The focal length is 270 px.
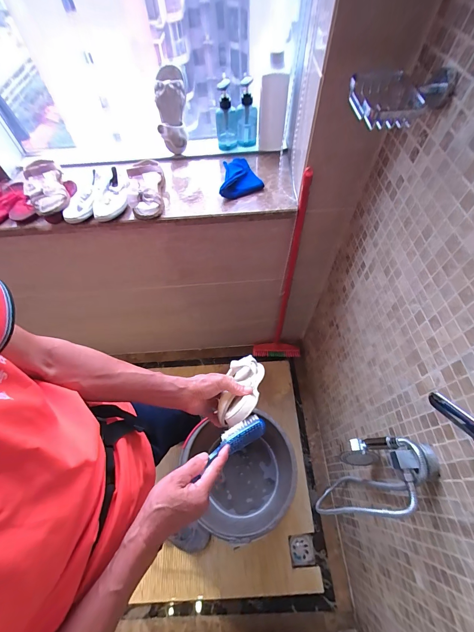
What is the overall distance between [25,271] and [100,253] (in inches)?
9.80

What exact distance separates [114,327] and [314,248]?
976 mm

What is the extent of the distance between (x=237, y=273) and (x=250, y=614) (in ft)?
3.90

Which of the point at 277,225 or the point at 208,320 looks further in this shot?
the point at 208,320

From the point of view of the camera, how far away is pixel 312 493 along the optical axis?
111.5cm

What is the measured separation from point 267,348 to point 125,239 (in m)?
0.88

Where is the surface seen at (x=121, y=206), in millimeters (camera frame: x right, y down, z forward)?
(-291, -278, 689)

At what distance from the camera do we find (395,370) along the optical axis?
592mm

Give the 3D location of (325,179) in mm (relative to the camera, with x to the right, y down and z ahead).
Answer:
(213, -329, 655)

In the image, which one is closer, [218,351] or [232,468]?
[232,468]

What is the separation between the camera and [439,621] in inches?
19.74

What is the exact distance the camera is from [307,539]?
1031 mm

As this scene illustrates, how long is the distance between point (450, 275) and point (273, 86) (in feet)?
1.89

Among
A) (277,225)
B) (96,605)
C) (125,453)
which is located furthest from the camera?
(277,225)

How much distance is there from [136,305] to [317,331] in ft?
2.53

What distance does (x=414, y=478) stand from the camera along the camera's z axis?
1.621ft

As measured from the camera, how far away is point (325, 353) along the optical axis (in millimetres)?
1073

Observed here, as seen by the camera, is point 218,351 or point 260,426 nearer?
point 260,426

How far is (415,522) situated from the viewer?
0.56 metres

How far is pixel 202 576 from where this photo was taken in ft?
3.23

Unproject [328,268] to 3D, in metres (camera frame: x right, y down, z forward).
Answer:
(0.298, -0.154, 0.887)

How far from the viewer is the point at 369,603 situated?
0.79 metres

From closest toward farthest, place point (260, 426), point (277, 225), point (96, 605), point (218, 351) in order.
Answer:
1. point (96, 605)
2. point (260, 426)
3. point (277, 225)
4. point (218, 351)
